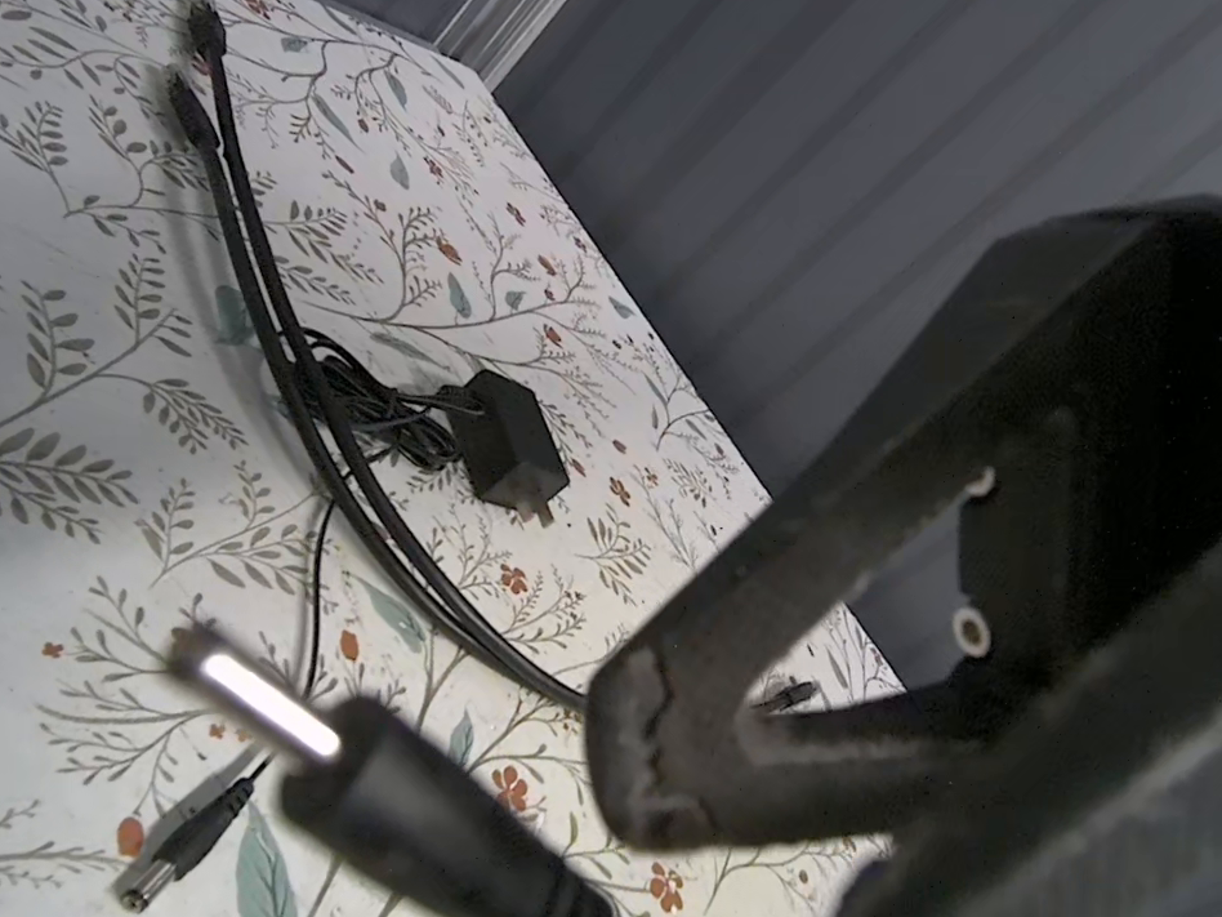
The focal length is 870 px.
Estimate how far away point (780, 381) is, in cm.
68.8
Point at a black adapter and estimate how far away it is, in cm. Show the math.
Location: (509, 449)
Opposite edges: (477, 373), (532, 513)
Size in pixels = sqrt((532 - 477)**2 + (513 - 373)**2) = 150 px
Actual size ~ 6.0 cm
Distance from the camera = focal length * actual size / size in pixels = 870 * 6.0 / 150 = 34.8 cm
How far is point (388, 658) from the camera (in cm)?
27.8
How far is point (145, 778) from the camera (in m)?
0.20
